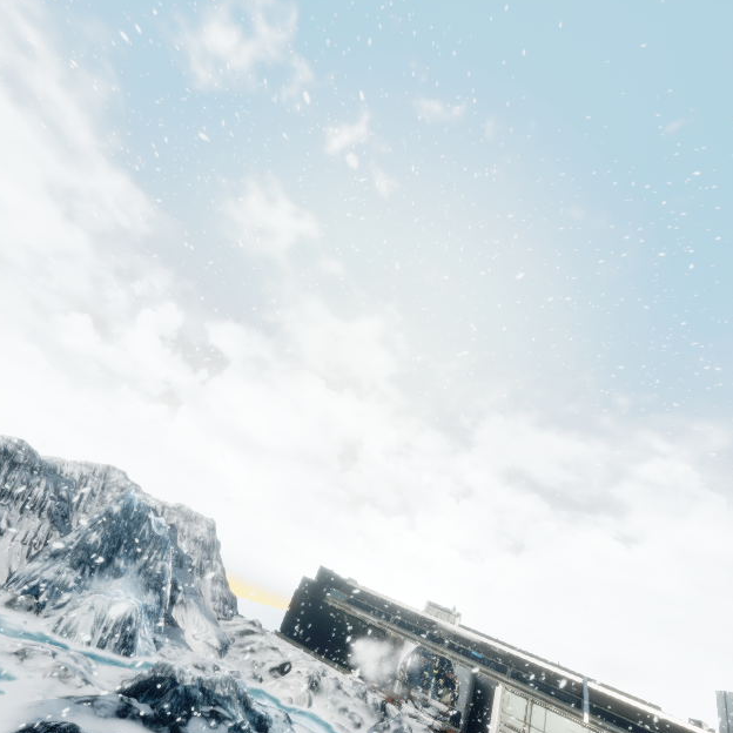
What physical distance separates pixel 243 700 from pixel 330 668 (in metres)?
11.4

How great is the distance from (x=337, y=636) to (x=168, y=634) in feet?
35.3

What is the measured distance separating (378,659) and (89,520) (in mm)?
18346

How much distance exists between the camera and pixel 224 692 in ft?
39.9

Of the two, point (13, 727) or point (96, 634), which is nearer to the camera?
point (13, 727)

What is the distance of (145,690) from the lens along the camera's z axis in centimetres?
1096

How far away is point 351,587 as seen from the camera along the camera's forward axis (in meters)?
28.1

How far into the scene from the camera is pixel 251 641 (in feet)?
68.2

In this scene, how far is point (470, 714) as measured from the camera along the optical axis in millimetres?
19629

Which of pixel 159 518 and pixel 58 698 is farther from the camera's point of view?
pixel 159 518

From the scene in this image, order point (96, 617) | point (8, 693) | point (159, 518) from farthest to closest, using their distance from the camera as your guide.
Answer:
point (159, 518) > point (96, 617) > point (8, 693)

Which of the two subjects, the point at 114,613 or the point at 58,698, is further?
the point at 114,613

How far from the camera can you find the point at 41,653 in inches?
432

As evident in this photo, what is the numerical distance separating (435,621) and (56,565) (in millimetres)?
21851

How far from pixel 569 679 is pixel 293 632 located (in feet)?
55.5

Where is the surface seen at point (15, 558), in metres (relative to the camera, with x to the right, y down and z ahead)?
(-15.47, 8.55, 16.40)

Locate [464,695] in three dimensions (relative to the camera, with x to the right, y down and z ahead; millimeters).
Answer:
(5238, 17728, 19874)

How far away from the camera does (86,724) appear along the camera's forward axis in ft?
29.7

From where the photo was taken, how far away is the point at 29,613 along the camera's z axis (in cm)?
1372

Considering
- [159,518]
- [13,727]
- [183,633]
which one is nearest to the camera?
[13,727]

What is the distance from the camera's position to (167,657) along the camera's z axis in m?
15.4

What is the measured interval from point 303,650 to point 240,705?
12769mm

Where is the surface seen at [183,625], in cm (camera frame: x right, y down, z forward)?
(-944, 1347, 1918)
